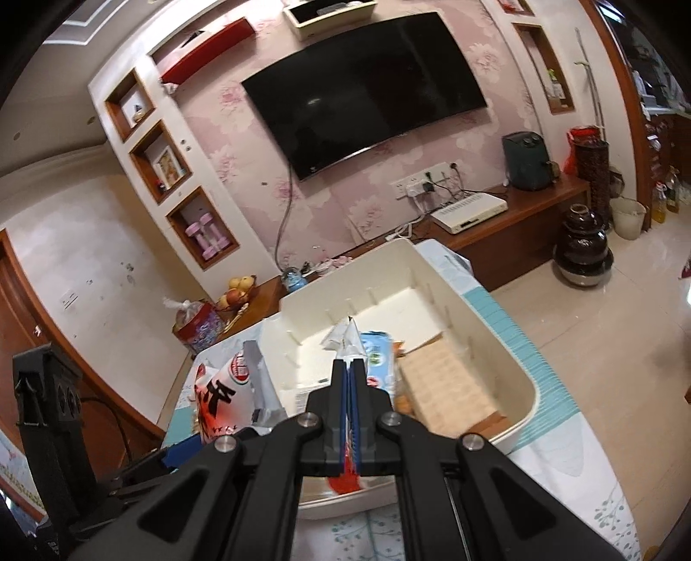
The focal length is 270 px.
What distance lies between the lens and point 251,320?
1.08 metres

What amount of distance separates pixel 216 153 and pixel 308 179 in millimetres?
533

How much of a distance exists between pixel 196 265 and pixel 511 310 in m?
1.65

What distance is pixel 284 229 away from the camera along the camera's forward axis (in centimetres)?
136.7

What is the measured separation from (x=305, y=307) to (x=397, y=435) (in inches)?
14.20

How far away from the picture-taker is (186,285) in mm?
2548

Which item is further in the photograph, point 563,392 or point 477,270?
point 477,270

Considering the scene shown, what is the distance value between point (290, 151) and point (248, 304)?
0.77m

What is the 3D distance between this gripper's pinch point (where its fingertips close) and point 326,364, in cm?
26.0

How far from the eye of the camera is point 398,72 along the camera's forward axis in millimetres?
908

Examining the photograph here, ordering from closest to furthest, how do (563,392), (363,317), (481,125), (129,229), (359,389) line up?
(359,389) < (563,392) < (363,317) < (481,125) < (129,229)

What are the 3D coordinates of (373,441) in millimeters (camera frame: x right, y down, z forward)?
(8, 44, 71)

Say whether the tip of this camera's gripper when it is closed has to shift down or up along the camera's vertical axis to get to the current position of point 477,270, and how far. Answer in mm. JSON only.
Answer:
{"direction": "up", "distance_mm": 159}

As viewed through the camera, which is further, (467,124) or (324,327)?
(467,124)

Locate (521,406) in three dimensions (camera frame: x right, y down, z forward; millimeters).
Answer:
(130, 81, 152)

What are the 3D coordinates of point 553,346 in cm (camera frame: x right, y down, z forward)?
(84.8, 20.0, 82.2)

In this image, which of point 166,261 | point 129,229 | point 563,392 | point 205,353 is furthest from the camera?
point 166,261

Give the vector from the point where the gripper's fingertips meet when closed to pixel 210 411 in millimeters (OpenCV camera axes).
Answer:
(-86, 35, 10)

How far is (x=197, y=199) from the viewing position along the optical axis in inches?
47.07

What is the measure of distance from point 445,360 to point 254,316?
998 mm

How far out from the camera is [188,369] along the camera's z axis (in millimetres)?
2092

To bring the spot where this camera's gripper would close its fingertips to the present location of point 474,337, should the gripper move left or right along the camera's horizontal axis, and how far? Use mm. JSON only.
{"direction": "right", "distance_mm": 121}

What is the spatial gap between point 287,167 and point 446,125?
865mm

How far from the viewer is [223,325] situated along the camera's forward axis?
1.14 m

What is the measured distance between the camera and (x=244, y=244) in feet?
4.25

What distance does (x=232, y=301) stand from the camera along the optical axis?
3.851 ft
